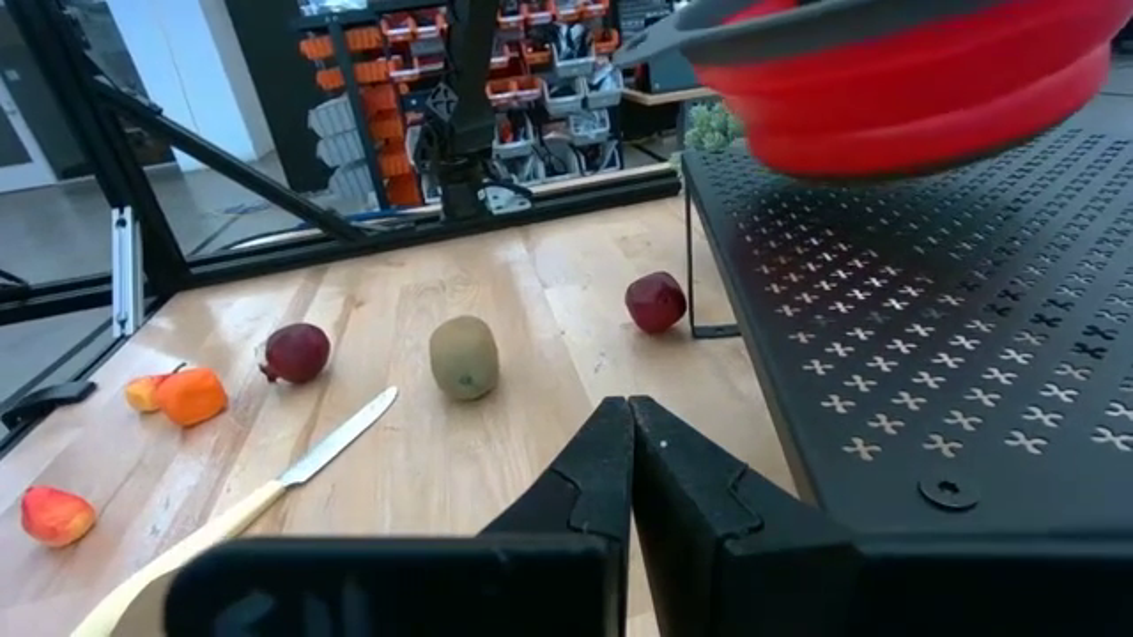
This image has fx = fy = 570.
- Which side, left or right, should the arm veer to avoid clipping the longer orange-red fruit at (57, 514)?
- right
- If the camera panned right, would the red bowl at (891, 96)'s distance from the centre of the view grow?
- no
- Is there more horizontal room between the red bowl at (891, 96) and the right edge of the photo than between it and the left edge?
- no
- Listing them right to left as the camera sees them, which should I name first, the longer orange-red fruit at (57, 514) or the dark red fruit at (655, 298)?
- the dark red fruit
